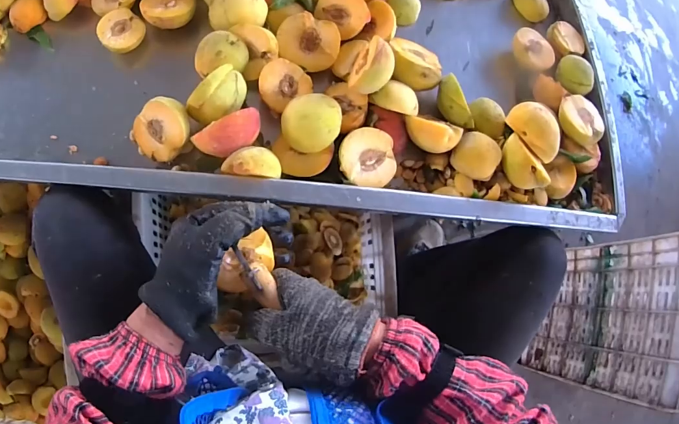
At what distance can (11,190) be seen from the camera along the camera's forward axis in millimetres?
510

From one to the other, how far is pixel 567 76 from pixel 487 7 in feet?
0.531

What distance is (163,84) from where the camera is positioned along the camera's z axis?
421mm

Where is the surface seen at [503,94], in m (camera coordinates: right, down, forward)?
(0.238, -0.159, 0.515)

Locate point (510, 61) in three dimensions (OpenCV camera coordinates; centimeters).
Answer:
(26.2, -21.3, 52.3)

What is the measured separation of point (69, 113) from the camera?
1.268 feet

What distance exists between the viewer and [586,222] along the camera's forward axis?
1.448 ft

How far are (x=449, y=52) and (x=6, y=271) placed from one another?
0.786m

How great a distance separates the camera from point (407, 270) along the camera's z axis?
2.456 feet

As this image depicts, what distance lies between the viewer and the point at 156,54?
43.2 cm

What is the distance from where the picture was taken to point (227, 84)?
367 mm

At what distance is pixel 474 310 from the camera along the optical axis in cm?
50.6

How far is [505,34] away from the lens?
531mm

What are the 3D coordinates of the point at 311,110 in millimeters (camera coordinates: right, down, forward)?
(-26, -98, 380)

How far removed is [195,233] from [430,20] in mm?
431

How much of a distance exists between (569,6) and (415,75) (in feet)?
1.297

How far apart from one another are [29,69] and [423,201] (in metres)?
0.523
